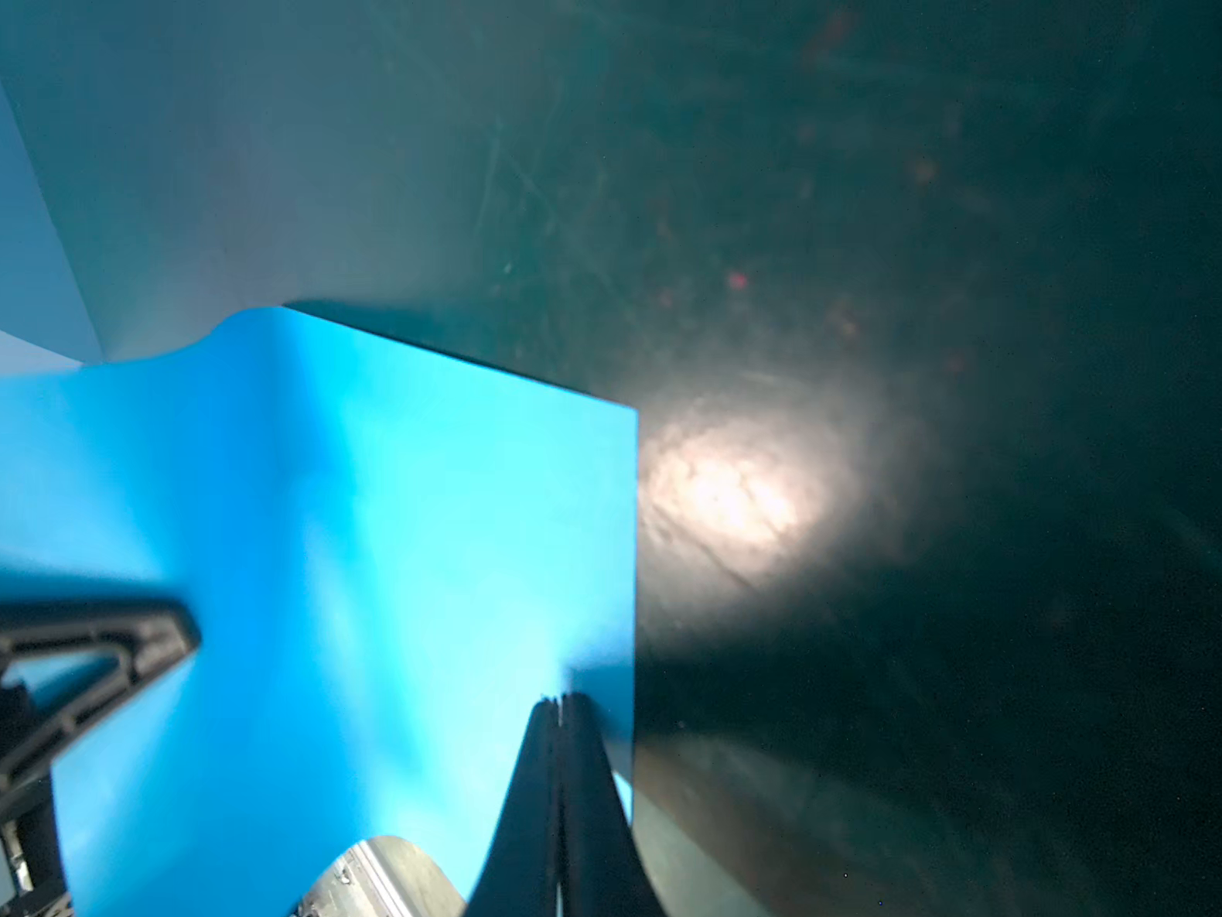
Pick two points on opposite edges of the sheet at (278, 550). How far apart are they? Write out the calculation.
Physical size ≈ 15.1 cm
Edges: (233, 317), (338, 853)
Apparent size = √((338 − 233)² + (853 − 317)²) = 546 px
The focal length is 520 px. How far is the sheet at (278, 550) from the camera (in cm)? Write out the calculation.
Distance from the camera = focal length × physical size / apparent size = 520 × 15.1 / 546 = 14.4 cm
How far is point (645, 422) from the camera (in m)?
0.06
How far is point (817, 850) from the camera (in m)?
0.07
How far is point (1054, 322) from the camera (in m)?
0.04
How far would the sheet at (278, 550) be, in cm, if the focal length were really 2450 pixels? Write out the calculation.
Distance from the camera = focal length × physical size / apparent size = 2450 × 15.1 / 546 = 67.8 cm
